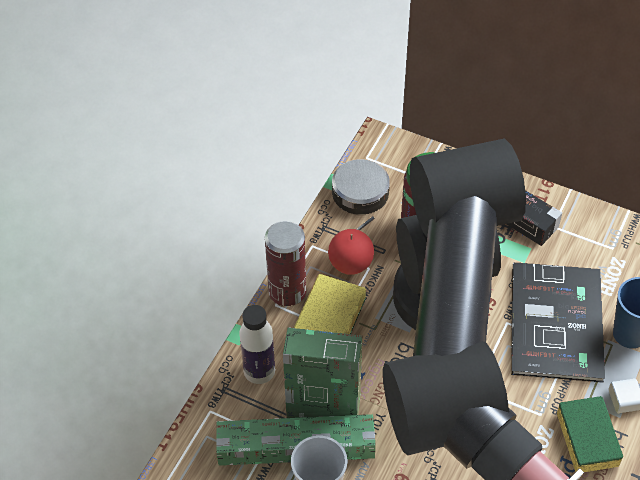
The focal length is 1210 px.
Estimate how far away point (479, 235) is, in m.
1.385
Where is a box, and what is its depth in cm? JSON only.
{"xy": [322, 373], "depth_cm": 147.8}
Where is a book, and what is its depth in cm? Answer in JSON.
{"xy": [557, 322], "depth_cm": 165.9}
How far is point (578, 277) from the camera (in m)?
1.704
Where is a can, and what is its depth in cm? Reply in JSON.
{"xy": [286, 263], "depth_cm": 160.4}
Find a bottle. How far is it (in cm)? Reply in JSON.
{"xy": [257, 345], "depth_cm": 154.0}
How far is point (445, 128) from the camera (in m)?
2.120
